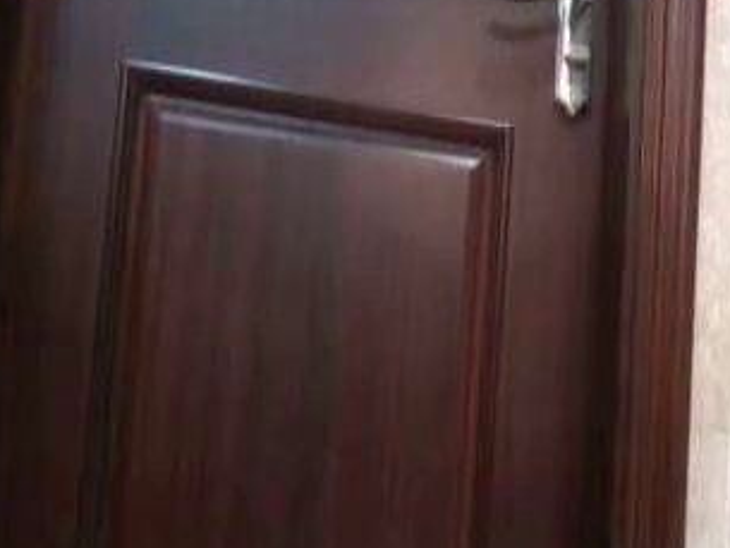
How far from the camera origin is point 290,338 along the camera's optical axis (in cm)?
86.9

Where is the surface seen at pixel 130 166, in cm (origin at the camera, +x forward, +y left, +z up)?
(89.7, 24.2, 8.3)

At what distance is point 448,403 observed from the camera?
856mm

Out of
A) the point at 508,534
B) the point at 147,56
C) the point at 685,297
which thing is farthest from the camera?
the point at 147,56

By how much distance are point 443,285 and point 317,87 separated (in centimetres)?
21.7

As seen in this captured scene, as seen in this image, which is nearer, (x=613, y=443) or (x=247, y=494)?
(x=613, y=443)

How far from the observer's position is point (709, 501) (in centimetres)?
73.6

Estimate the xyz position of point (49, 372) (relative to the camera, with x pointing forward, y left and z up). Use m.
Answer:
(0.865, 0.320, -0.079)

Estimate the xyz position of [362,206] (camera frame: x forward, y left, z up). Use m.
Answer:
(0.889, -0.003, 0.054)

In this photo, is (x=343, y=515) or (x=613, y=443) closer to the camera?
(x=613, y=443)

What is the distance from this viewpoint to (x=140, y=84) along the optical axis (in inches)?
35.82

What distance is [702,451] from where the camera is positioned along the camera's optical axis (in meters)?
0.745

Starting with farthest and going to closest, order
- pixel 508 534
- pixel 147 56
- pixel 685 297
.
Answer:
1. pixel 147 56
2. pixel 508 534
3. pixel 685 297

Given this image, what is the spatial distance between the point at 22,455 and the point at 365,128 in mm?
441

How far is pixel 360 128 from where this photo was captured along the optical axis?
0.901 meters

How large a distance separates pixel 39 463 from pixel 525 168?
0.570 metres

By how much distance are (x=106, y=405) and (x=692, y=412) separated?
60.9 centimetres

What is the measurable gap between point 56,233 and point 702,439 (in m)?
0.692

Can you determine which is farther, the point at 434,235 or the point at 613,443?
the point at 434,235

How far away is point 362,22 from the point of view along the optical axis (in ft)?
3.015

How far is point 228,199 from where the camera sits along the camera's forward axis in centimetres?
89.1

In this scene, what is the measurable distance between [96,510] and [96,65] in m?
0.356

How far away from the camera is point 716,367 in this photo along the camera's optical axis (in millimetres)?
759
